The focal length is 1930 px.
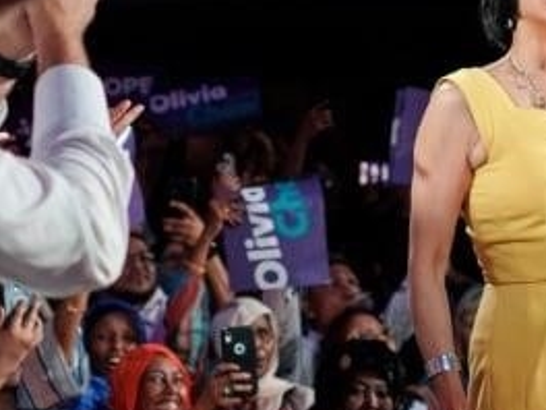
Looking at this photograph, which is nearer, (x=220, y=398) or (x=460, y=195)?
(x=460, y=195)

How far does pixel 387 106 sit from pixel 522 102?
6751 millimetres

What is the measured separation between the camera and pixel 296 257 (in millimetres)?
6529

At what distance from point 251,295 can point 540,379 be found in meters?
3.72

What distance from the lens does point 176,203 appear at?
688cm

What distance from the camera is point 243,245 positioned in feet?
21.5

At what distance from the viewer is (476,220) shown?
137 inches

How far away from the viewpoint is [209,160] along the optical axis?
834 cm

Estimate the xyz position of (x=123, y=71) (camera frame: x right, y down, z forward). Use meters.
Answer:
(-0.71, -0.64, 9.33)

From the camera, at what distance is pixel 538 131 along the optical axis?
3.45 m

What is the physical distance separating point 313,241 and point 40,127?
4761 mm

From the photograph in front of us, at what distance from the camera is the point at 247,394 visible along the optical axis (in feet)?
16.4

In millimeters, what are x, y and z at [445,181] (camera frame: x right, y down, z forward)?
(310, -43, 3458)

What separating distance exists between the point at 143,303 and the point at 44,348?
41.4 inches

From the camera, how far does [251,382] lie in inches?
197

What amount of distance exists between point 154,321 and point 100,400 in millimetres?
818

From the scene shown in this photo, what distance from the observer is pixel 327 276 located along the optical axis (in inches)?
256

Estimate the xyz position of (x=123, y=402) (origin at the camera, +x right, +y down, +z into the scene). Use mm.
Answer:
(-414, 549, 5420)

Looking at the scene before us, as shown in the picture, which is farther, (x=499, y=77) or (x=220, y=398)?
(x=220, y=398)

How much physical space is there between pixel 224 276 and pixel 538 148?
3.73 meters
